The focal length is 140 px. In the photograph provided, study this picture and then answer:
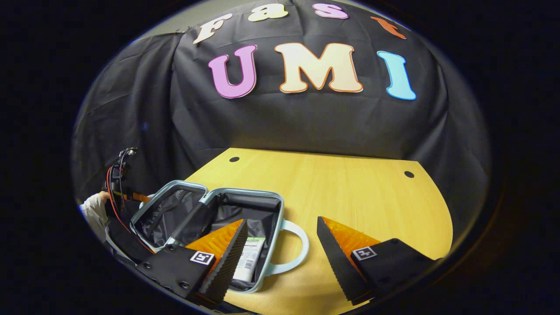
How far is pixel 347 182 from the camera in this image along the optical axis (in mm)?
474

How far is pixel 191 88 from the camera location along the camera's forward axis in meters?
0.626

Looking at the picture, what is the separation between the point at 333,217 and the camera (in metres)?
0.349

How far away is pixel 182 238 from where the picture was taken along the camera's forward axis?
0.213 metres

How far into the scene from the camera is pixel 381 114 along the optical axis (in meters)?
0.494

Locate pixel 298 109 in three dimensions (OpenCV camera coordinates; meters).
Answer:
(0.077, -0.265, 0.592)

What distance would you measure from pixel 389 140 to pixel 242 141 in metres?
0.805

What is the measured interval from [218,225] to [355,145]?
0.674 meters

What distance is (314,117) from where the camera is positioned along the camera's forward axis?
0.596 meters

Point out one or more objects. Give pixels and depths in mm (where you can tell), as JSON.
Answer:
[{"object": "white tube", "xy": [247, 258], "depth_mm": 229}, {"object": "pale blue suitcase", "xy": [245, 191], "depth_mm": 374}, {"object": "white sleeve", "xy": [94, 210]}, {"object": "wooden table", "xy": [350, 192], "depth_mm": 427}]

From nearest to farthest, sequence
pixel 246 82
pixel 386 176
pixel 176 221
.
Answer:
pixel 176 221, pixel 386 176, pixel 246 82

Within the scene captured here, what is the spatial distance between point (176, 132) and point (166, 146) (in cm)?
13.4

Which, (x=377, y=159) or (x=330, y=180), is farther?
(x=377, y=159)

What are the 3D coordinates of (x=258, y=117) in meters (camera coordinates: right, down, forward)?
(-0.114, -0.247, 0.662)

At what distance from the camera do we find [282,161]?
65.0 centimetres

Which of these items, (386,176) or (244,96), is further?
(244,96)

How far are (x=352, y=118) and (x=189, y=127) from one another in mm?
974

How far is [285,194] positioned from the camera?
45.5 centimetres
